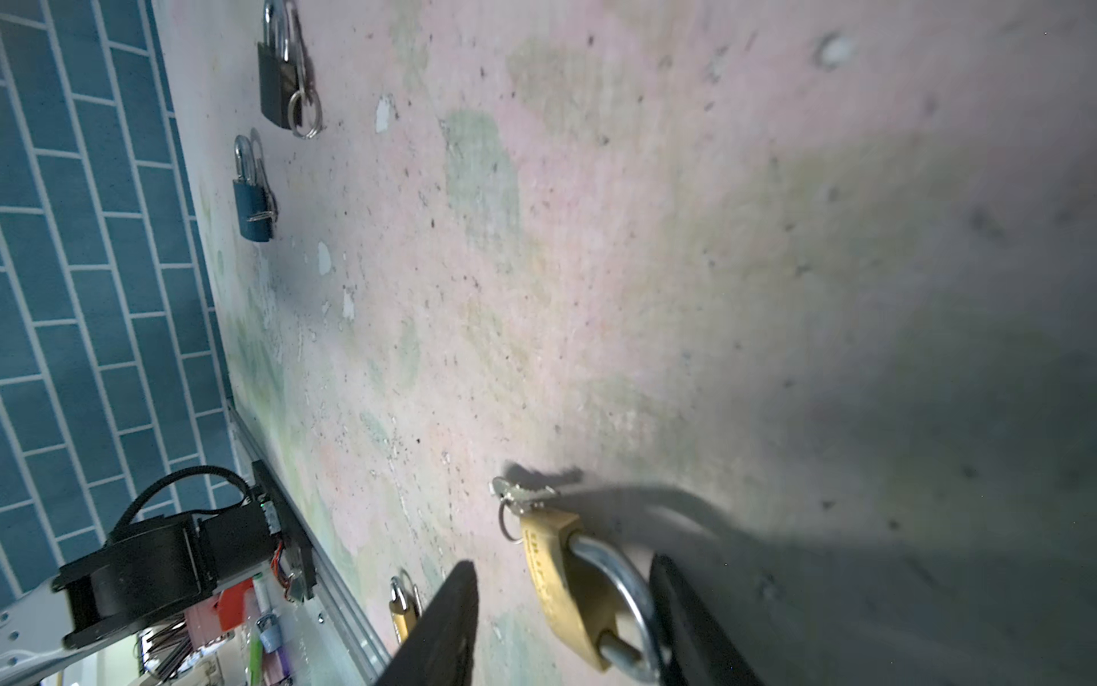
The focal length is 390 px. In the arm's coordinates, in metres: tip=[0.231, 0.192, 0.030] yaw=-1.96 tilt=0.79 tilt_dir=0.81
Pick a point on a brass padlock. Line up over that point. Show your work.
Brass padlock: at (557, 587)
Going straight down, the gripper lands at: (569, 567)
Error right in the image ≈ -0.004 m
Error up in the image ≈ -0.008 m
Image right, in the arm's axes = (cos(yaw), sin(yaw)) = (cos(-1.96), sin(-1.96)) = (-0.379, -0.925)
Image up, in the arm's axes = (-sin(yaw), cos(yaw)) = (0.925, -0.379)
Move = error right × image right + error up × image up = -0.004 × (-0.379, -0.925) + (-0.008) × (0.925, -0.379) = (-0.006, 0.007) m
Goal = tip + move = (0.231, 0.192) + (-0.006, 0.007) = (0.225, 0.199) m
Distance to move = √((-0.006)² + 0.007²) = 0.009 m
Lined up before moving (within 0.02 m)? 0.009 < 0.02, so yes
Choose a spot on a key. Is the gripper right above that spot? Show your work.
Key: at (526, 492)
Going straight down, the gripper lands at: (569, 567)
Error right in the image ≈ -0.027 m
Error up in the image ≈ 0.005 m
Image right, in the arm's axes = (cos(yaw), sin(yaw)) = (cos(-1.96), sin(-1.96)) = (-0.379, -0.925)
Image up, in the arm's axes = (-sin(yaw), cos(yaw)) = (0.925, -0.379)
Move = error right × image right + error up × image up = -0.027 × (-0.379, -0.925) + 0.005 × (0.925, -0.379) = (0.015, 0.023) m
Goal = tip + move = (0.231, 0.192) + (0.015, 0.023) = (0.246, 0.215) m
Distance to move = √(0.015² + 0.023²) = 0.027 m
Lined up (within 0.02 m)? 0.027 ≥ 0.02, so no
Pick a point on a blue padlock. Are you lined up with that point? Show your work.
Blue padlock: at (255, 207)
Going straight down, the gripper lands at: (569, 567)
Error right in the image ≈ -0.282 m
Error up in the image ≈ 0.109 m
Image right, in the arm's axes = (cos(yaw), sin(yaw)) = (cos(-1.96), sin(-1.96)) = (-0.379, -0.925)
Image up, in the arm's axes = (-sin(yaw), cos(yaw)) = (0.925, -0.379)
Move = error right × image right + error up × image up = -0.282 × (-0.379, -0.925) + 0.109 × (0.925, -0.379) = (0.208, 0.220) m
Goal = tip + move = (0.231, 0.192) + (0.208, 0.220) = (0.439, 0.412) m
Distance to move = √(0.208² + 0.220²) = 0.303 m
Lined up (within 0.02 m)? 0.303 ≥ 0.02, so no
